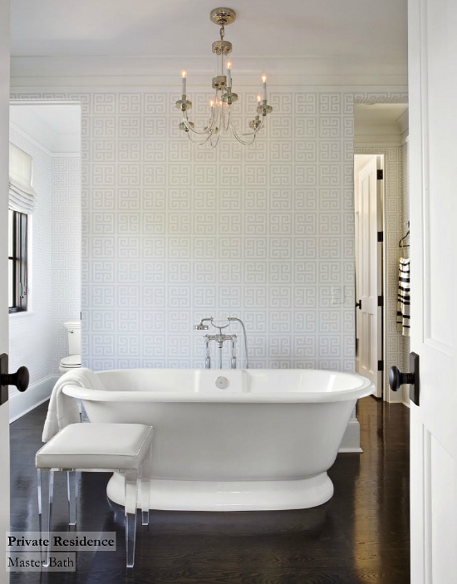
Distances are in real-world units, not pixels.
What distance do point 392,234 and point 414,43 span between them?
3787 millimetres

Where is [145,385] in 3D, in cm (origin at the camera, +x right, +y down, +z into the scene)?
(-55, 62, 308)

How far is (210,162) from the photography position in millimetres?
3434

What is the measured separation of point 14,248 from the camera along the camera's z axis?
4422 millimetres

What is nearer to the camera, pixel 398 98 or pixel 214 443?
pixel 214 443

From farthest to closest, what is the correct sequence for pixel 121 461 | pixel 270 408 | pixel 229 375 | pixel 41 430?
pixel 41 430 → pixel 229 375 → pixel 270 408 → pixel 121 461

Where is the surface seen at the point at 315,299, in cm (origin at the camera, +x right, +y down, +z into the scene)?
(64, 5, 345)

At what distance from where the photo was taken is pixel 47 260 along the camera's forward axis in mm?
5027

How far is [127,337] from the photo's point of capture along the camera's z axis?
11.4 feet

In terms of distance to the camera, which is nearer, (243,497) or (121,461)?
(121,461)

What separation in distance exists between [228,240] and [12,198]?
205 centimetres

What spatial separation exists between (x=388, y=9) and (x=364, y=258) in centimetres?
280

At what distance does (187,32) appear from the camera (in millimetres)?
2984

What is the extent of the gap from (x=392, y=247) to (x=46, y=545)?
387 centimetres

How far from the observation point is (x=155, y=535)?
218cm

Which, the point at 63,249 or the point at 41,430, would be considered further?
the point at 63,249

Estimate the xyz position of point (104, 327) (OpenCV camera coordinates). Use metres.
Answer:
(-0.93, 0.27, 3.48)

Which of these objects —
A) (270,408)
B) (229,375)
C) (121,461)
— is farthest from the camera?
(229,375)

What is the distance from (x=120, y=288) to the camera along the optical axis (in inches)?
137

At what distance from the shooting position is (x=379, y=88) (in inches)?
133

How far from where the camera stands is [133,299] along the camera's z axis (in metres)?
3.47

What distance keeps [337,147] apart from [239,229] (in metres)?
0.94

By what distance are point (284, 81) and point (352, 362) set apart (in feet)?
6.91
